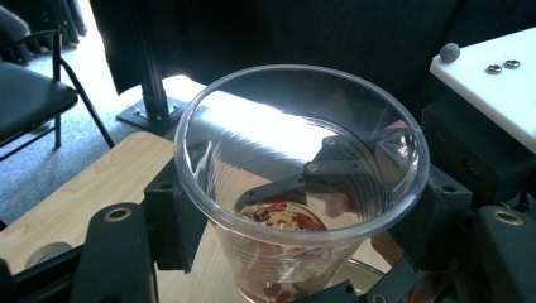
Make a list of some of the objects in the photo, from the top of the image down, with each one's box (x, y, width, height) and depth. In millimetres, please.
black folding chair: [0, 0, 114, 162], 805 mm
black metal post: [118, 0, 65, 135], 1471 mm
white board: [430, 28, 106, 126], 95 mm
metal screw: [504, 59, 16, 10], 100 mm
metal screw: [487, 64, 15, 10], 101 mm

